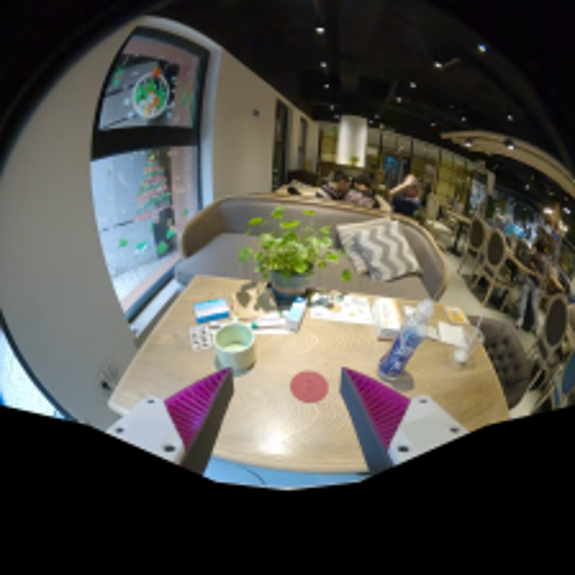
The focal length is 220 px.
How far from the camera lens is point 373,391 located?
110 millimetres

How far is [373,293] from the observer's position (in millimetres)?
1240

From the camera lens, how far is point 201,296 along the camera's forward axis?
0.768 metres

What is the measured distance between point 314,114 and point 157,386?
6.700 m

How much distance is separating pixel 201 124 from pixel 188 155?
0.325 meters

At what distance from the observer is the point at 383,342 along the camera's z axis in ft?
2.071

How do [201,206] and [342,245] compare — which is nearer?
[342,245]

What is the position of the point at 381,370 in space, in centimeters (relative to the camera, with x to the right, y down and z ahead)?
(24.3, 22.3, 52.7)

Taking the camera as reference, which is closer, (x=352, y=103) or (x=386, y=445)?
(x=386, y=445)

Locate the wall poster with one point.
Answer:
[147, 98]

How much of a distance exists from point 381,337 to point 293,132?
4.996 m

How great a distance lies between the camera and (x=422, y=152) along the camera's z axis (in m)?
4.695

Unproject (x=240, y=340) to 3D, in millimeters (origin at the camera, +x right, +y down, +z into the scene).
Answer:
(-130, 143, 576)

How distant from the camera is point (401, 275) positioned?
54.99 inches

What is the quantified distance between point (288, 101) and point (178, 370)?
4.812 meters

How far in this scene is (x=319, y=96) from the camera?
3792 mm

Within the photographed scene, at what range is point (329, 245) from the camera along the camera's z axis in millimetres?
688

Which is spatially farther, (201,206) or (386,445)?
(201,206)
